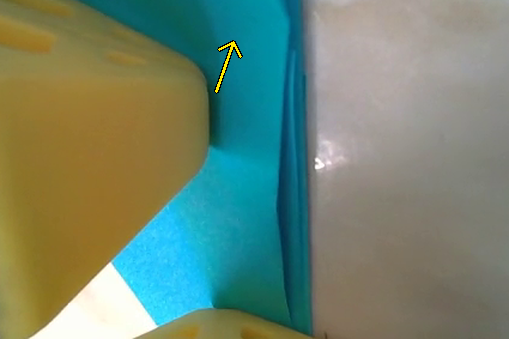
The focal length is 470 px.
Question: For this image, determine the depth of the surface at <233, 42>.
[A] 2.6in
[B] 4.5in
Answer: A

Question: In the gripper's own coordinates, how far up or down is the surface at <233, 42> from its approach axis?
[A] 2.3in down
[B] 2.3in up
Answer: B

